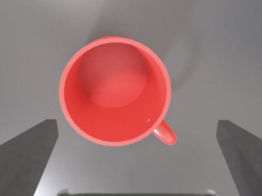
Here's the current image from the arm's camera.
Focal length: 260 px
the mug located at (116, 93) separation from fingertips - 5.9 inches
